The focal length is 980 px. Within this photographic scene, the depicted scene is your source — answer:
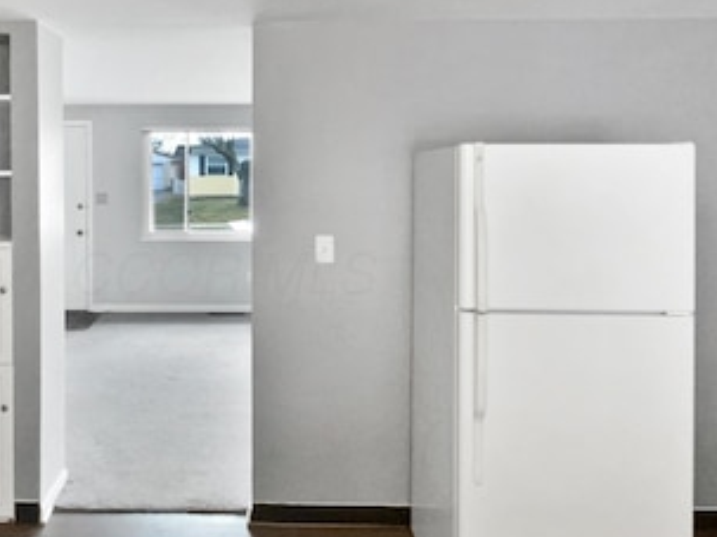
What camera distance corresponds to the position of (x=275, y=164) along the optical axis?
4.25 metres

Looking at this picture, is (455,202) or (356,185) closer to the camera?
(455,202)

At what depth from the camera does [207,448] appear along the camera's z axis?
211 inches

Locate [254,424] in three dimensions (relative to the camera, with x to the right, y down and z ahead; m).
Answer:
(-0.46, 0.69, 4.29)

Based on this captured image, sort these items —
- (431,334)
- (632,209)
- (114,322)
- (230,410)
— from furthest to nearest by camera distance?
(114,322) → (230,410) → (431,334) → (632,209)

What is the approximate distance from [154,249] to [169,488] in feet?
19.7

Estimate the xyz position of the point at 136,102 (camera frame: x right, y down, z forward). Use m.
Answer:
(-2.28, -1.70, 9.83)

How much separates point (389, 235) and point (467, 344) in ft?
3.58

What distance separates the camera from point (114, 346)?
27.3 feet

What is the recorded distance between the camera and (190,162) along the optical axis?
10.4m

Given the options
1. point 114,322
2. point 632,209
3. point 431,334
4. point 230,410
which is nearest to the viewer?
point 632,209

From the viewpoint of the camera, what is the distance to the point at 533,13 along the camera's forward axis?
4.09 meters

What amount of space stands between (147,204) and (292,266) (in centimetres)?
642

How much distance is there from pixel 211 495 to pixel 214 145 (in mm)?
6430

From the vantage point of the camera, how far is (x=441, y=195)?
11.9ft

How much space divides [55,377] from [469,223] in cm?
220

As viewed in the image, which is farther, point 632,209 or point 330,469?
point 330,469

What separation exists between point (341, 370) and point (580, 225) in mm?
1417

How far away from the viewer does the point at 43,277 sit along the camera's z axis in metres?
4.19

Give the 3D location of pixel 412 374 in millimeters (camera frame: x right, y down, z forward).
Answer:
(224, 458, 4284)

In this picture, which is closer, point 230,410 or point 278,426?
point 278,426

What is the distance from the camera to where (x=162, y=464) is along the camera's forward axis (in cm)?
504

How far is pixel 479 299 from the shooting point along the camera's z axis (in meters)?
3.28
